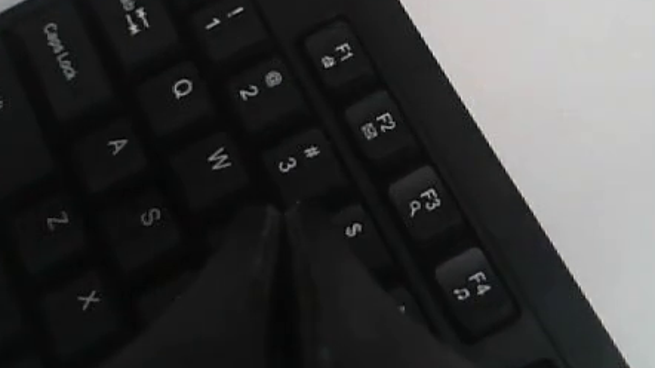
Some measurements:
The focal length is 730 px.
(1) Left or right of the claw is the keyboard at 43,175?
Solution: left
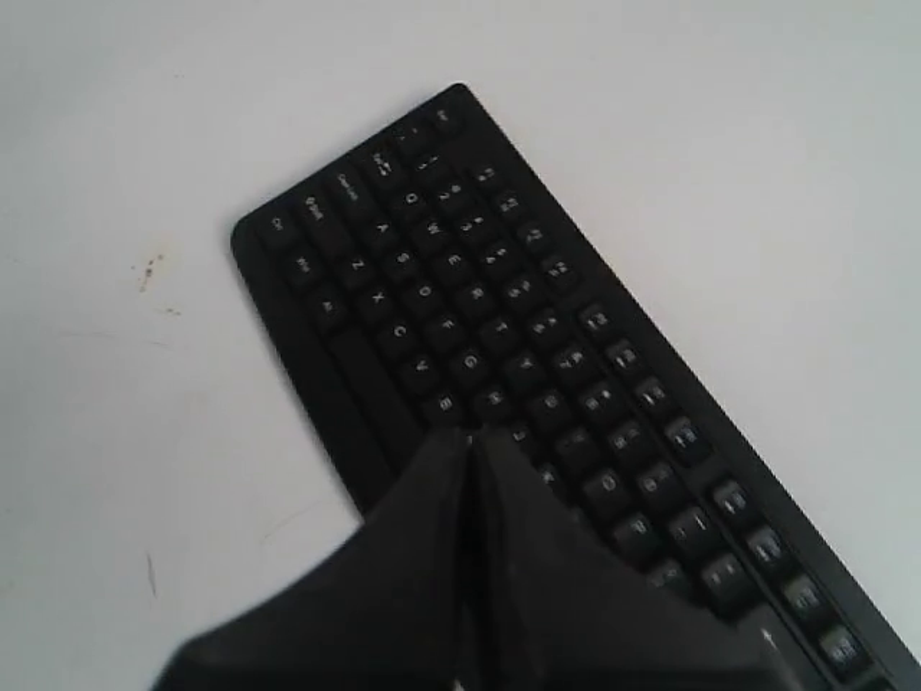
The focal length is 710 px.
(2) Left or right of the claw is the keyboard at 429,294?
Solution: left
